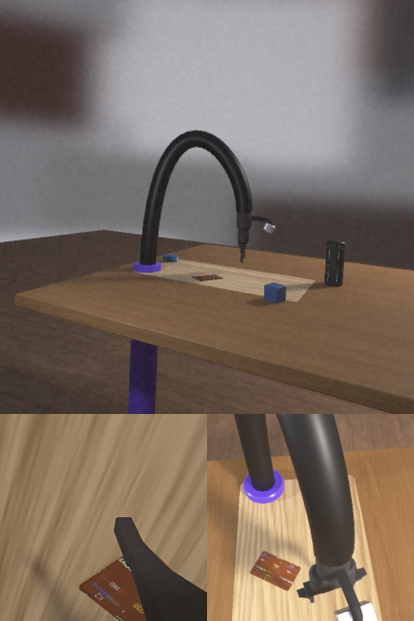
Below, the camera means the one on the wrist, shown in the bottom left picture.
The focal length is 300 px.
What's the depth to the surface at column 63, row 520 in centimeters?
17.8

What's the distance to the surface at column 12, row 417 from the camera position in centimeters?
13.7

In terms of distance from the camera, does the surface at column 148, row 487 exceed the surface at column 77, row 615? Reply YES or NO.
NO

